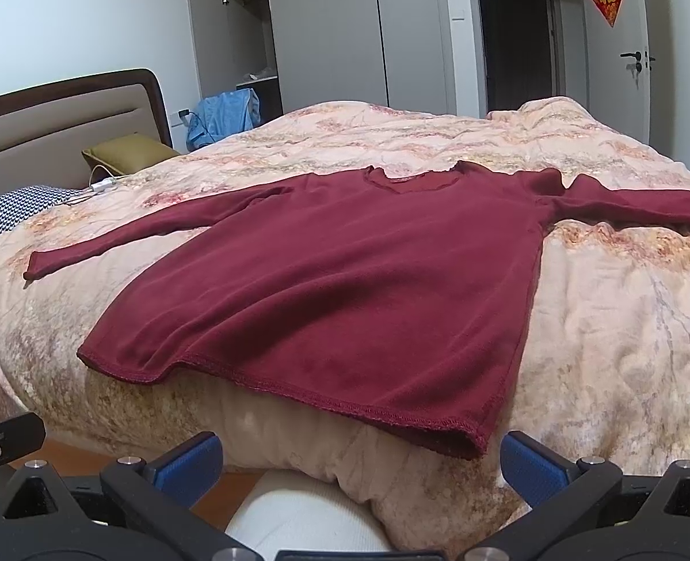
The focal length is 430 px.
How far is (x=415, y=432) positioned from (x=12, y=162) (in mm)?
1939

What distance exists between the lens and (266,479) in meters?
0.304

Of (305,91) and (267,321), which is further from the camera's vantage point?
(305,91)

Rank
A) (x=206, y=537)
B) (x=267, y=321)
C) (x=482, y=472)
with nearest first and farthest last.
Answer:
1. (x=206, y=537)
2. (x=482, y=472)
3. (x=267, y=321)

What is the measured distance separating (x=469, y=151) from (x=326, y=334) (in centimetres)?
67.3

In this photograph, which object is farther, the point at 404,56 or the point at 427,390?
the point at 404,56

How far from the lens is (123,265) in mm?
489

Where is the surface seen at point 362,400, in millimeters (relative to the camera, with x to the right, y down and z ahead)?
(11, 73, 255)

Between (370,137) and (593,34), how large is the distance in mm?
2309

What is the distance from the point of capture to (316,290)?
0.328 metres

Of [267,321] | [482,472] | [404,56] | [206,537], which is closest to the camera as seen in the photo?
[206,537]

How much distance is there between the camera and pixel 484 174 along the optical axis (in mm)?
611

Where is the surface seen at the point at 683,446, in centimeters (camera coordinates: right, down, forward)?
(21.4, 9.7, 19.4)

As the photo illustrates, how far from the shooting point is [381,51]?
2848 millimetres

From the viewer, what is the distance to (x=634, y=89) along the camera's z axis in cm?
189.8

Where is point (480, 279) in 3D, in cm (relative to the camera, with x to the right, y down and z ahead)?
(10.6, -0.2, 32.9)

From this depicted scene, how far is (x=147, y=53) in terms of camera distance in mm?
2353

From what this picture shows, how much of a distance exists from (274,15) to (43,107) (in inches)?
80.79

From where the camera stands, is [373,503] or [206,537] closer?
[206,537]

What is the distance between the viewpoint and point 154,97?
2.199m

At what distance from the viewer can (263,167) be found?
947 millimetres

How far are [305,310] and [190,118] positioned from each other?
2985 millimetres

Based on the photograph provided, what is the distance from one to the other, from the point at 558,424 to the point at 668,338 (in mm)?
119
